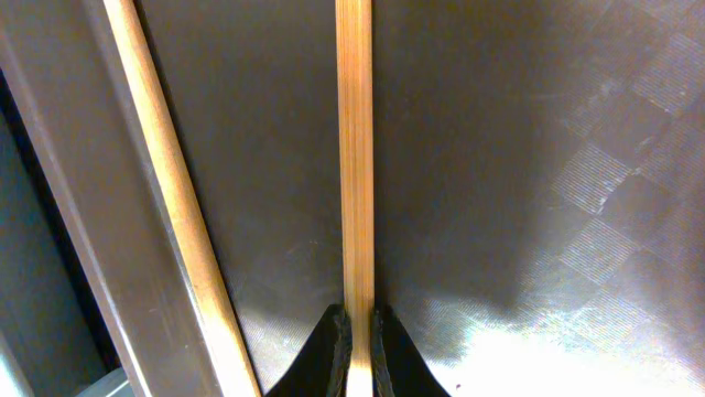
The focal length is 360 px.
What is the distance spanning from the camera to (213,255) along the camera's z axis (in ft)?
0.318

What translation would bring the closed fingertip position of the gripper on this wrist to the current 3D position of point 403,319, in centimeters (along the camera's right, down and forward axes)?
(1.3, -0.3, -0.3)

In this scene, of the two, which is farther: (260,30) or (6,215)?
(6,215)

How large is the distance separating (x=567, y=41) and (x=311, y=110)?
0.179ft

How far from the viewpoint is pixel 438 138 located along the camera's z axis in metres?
0.079

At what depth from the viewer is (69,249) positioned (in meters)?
0.111

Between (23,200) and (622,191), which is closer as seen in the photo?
(622,191)

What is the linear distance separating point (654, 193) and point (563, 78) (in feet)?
0.102

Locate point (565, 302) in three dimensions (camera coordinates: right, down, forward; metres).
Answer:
(0.049, 0.024, 0.083)

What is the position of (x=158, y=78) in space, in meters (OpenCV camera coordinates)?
(-0.048, -0.029, 0.087)

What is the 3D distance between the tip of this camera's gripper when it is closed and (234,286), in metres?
0.034

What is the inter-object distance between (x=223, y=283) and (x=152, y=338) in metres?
0.026

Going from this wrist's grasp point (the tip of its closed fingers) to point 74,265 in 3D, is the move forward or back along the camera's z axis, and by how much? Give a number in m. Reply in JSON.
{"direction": "forward", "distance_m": 0.019}

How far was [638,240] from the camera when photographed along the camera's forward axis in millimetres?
77

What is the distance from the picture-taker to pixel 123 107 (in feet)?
0.300

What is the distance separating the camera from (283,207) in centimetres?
8.9

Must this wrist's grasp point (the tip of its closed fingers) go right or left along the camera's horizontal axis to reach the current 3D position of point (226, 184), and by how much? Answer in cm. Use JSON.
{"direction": "left", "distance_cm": 3.2}

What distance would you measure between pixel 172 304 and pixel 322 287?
0.045m

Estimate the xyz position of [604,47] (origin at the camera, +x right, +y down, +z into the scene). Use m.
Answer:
(0.049, -0.030, 0.070)

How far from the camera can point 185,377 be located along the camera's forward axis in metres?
0.105

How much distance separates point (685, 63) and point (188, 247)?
118 mm

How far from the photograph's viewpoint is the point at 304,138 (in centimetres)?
8.3

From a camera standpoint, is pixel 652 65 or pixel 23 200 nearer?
pixel 652 65

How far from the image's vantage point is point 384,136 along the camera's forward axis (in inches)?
3.16

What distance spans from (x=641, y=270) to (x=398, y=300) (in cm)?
5.5
